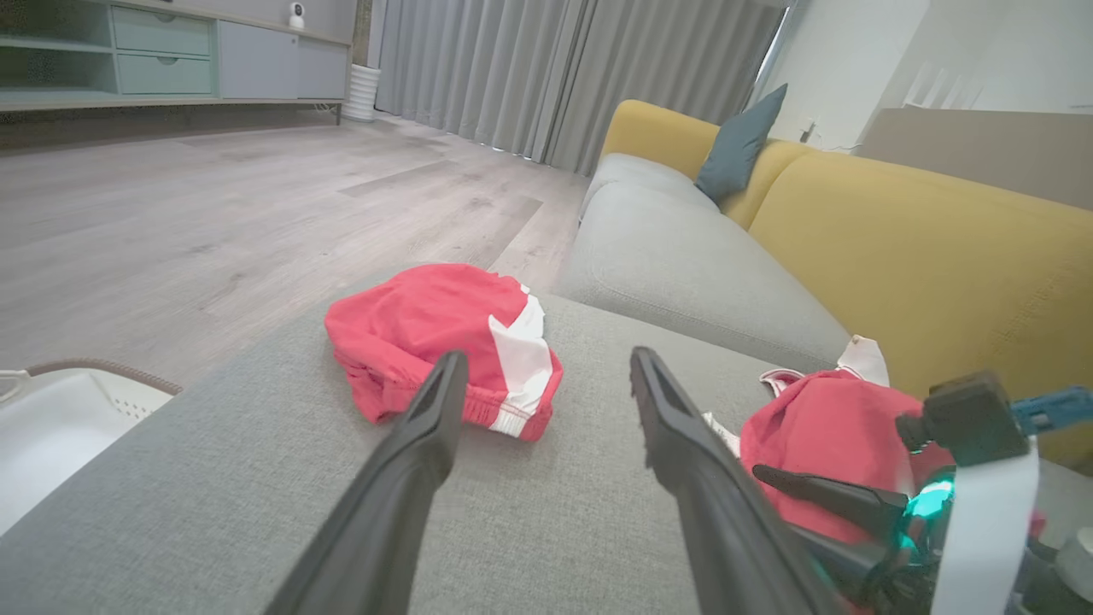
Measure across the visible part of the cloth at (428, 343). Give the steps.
True size ≈ 16.3 cm
Opposite edges: (328, 332), (558, 359)
Apparent size = √((558 - 328)² + (359 - 332)²) = 232 px
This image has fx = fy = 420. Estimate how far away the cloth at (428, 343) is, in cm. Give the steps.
Depth = focal length × true size / apparent size = 420 × 16.3 / 232 = 29.5 cm
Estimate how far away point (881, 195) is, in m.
0.919
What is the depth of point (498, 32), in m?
3.284
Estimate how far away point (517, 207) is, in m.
2.188
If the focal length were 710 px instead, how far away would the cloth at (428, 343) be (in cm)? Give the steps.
Depth = focal length × true size / apparent size = 710 × 16.3 / 232 = 49.9 cm
